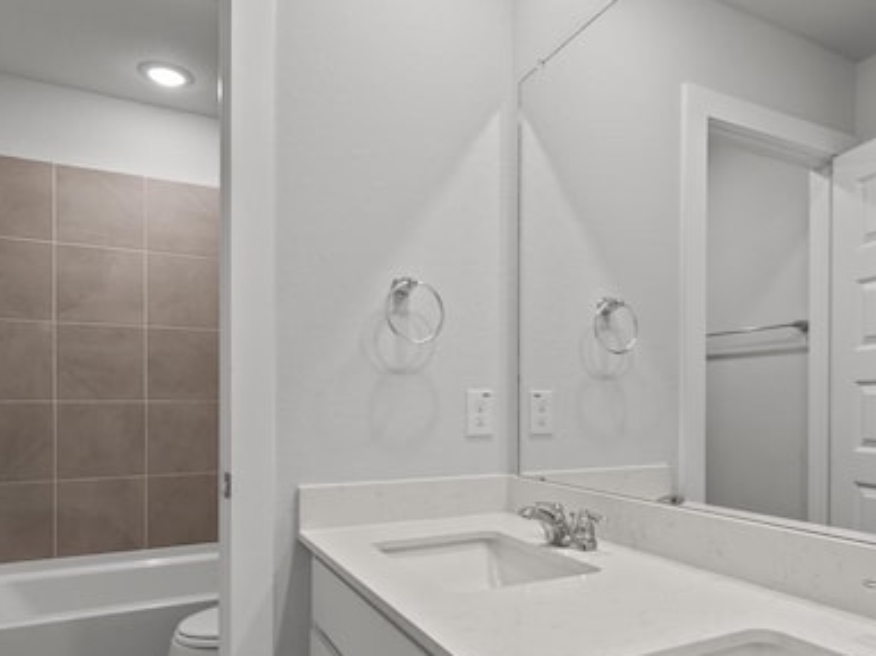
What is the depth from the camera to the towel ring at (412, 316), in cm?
162.3
